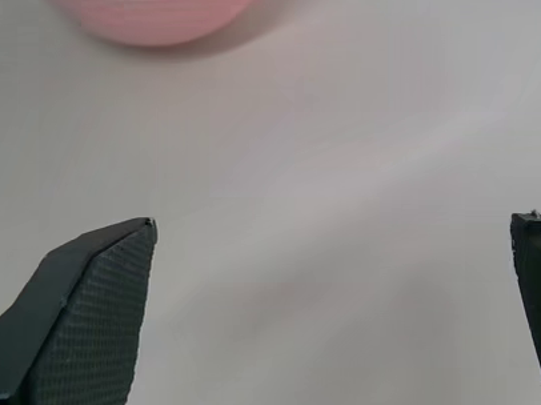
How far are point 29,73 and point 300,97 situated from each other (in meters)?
0.134

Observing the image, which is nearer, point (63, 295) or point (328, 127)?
point (63, 295)

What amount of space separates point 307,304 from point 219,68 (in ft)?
0.430

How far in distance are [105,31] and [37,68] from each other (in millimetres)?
46

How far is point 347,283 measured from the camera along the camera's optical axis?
8.40 inches

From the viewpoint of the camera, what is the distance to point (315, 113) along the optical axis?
26.1 cm

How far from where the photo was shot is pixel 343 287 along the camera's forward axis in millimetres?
212

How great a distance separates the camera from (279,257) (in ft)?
0.725

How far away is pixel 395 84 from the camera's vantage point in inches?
10.81

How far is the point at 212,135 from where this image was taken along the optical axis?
0.818ft

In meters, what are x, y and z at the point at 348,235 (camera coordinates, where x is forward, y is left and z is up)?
(0.228, -0.034, -0.014)

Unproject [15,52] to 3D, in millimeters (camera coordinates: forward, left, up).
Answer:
(264, 128, 76)

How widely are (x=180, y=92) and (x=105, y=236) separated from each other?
0.598 ft

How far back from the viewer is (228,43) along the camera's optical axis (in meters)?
0.277

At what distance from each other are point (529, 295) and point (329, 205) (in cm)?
14.6

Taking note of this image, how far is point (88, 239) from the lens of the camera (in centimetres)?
8.6

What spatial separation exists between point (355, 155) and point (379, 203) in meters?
0.028

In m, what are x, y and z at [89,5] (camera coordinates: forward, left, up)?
(0.222, 0.077, 0.084)

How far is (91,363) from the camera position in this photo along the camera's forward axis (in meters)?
0.072
